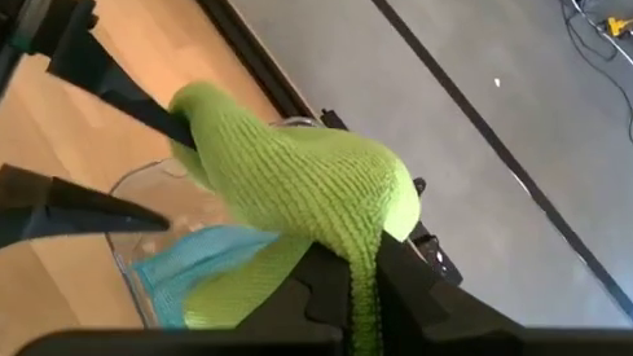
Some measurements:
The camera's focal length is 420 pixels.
Seen from the camera, point <400, 288> lies at a depth of 0.072 m.
The camera sees point <346, 95> at a depth of 1.517 m.
Measured from the camera, point <188, 262> sits behind the lime towel seen at <291, 181> by 0.224 m.
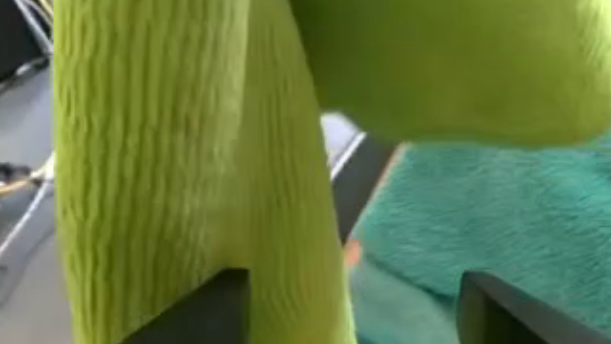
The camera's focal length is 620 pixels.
Seen from the camera, the teal towel seen at <604, 205> lies at a depth of 0.228 m.
The camera sees point <300, 239> at a depth of 0.111 m.
Measured from the camera, point <6, 56> sits behind point <564, 297> by 3.859 m.
